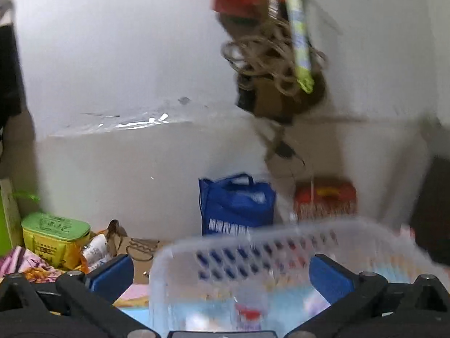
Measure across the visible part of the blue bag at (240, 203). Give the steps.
Actual size ≈ 25.4 cm
Endpoints: (200, 206), (275, 201)
Size in pixels = √((275 − 200)² + (206 − 201)²) = 75 px
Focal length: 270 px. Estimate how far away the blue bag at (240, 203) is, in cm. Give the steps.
Distance = focal length × actual size ÷ size in pixels = 270 × 25.4 ÷ 75 = 91.4 cm
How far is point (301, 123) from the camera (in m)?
0.963
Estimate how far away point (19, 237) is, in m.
0.836
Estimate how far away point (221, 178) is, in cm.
100.0
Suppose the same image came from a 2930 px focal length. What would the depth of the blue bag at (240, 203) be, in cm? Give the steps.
Distance = focal length × actual size ÷ size in pixels = 2930 × 25.4 ÷ 75 = 992.3 cm
